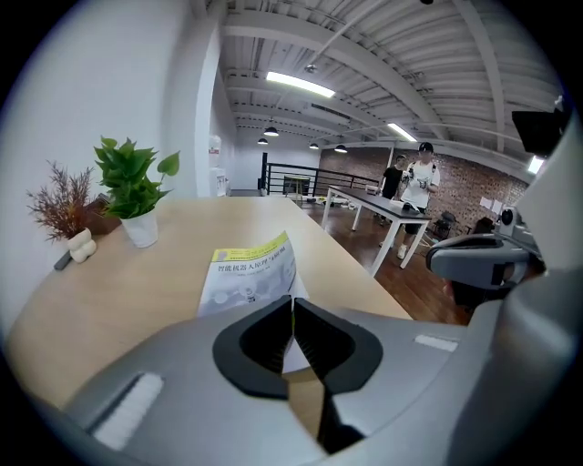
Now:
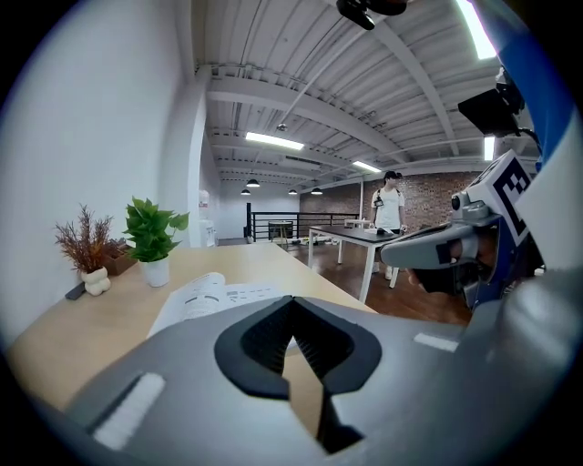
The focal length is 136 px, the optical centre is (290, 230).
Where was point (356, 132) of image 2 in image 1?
[397, 91]
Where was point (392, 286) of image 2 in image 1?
[402, 266]
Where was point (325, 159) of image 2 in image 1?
[356, 114]
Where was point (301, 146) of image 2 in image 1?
[331, 93]
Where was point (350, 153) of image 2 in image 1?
[385, 113]
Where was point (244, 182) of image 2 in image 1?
[262, 130]
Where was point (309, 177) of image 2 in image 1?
[334, 131]
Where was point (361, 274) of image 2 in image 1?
[375, 246]
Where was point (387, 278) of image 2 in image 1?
[399, 257]
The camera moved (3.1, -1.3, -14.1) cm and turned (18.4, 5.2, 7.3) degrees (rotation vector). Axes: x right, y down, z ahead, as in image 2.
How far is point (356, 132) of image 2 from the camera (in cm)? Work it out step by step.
Match in image 1: (397, 91)
Lens distortion: too large to triangulate
Depth ≈ 223.8 cm
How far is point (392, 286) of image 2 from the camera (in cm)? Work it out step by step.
Match in image 1: (402, 266)
Lens distortion: too large to triangulate
Depth ≈ 159.0 cm
